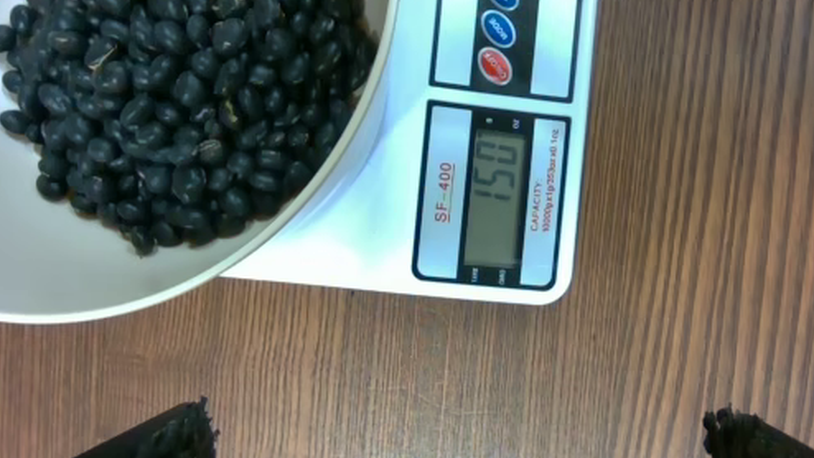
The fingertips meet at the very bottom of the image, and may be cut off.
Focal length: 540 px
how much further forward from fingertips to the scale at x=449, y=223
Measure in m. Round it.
0.12 m.
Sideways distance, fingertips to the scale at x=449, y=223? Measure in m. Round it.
It's 0.01 m left.
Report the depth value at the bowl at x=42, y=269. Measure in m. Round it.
Estimated at 0.15 m.
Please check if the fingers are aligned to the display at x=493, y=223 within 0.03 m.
yep
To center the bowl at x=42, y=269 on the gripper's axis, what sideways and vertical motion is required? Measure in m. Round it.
I'd say 0.12 m left and 0.00 m up.
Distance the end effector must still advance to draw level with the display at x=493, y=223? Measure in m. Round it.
Approx. 0.12 m.
